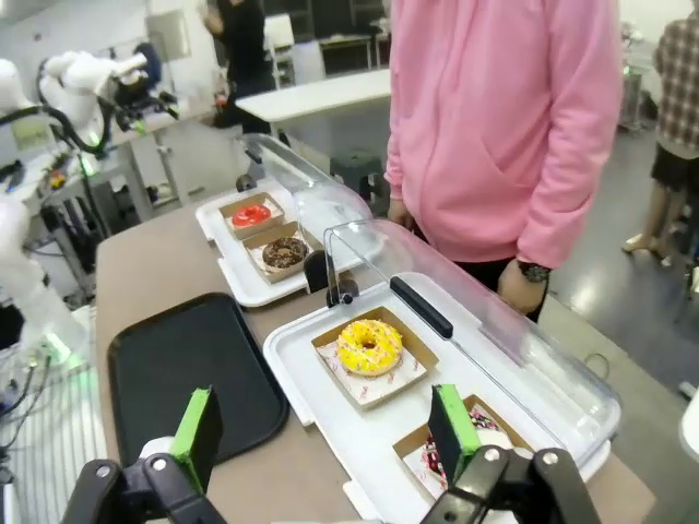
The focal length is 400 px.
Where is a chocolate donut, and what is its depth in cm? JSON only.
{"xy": [287, 251], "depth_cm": 75.8}
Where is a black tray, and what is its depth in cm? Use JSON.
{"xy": [198, 344], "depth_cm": 63.8}
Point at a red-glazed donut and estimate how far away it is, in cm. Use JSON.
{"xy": [251, 215], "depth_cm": 87.4}
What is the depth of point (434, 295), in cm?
58.9
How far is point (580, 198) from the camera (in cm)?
43.8
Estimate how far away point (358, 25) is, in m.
4.03
